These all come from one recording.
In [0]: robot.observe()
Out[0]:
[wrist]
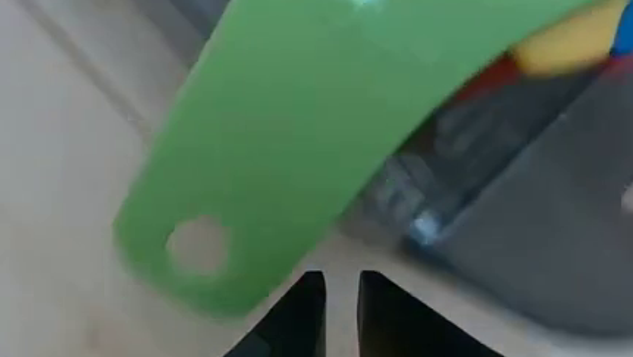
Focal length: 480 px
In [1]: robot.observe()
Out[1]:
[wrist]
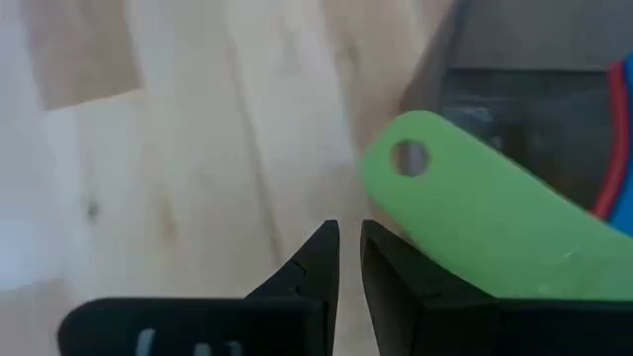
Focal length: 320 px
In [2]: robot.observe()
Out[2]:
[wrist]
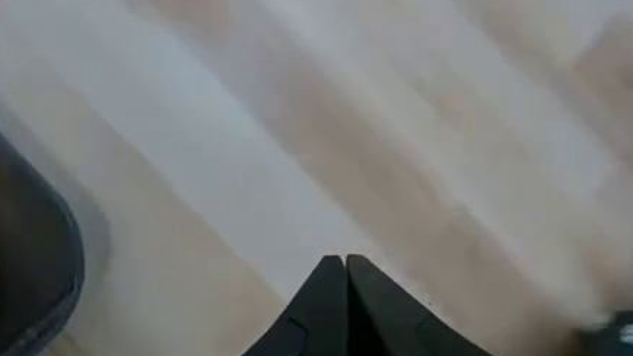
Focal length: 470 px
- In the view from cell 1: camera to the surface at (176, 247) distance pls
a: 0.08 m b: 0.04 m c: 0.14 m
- c
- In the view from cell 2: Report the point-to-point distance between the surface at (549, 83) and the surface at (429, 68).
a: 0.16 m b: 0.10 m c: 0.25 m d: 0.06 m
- d
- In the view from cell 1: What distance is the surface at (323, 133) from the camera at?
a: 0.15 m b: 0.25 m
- a
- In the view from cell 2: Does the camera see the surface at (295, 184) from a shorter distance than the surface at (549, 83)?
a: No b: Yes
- b
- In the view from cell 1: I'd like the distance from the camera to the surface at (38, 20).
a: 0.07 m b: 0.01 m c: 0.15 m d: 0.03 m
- c
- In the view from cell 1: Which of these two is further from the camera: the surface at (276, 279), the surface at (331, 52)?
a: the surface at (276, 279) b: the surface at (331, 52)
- b
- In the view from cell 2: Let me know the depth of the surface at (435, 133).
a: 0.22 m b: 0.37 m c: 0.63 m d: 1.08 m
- a
